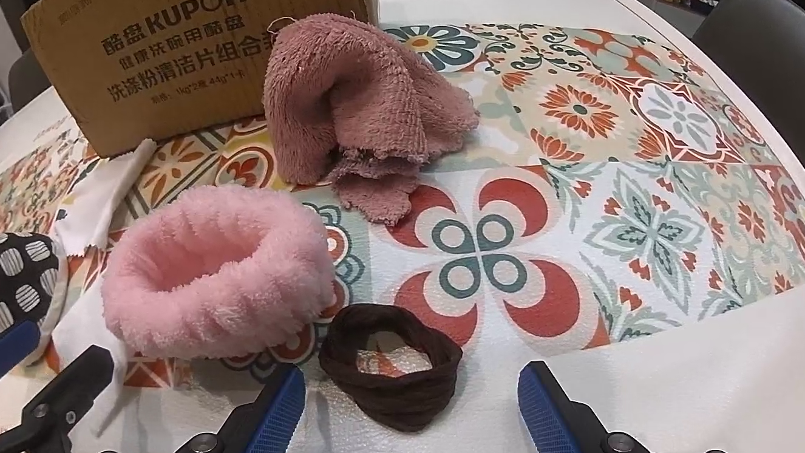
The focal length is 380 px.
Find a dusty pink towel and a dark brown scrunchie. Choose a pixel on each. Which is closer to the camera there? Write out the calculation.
Dusty pink towel: pixel (356, 111), depth ~ 16.2 cm
Dark brown scrunchie: pixel (406, 401), depth ~ 11.9 cm
Comparison: 11.9 < 16.2
Answer: dark brown scrunchie
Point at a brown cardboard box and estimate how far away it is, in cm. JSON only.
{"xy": [153, 39], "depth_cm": 14.8}
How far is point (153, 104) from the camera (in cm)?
18.8
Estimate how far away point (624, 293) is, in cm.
14.4
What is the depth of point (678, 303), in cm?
13.9
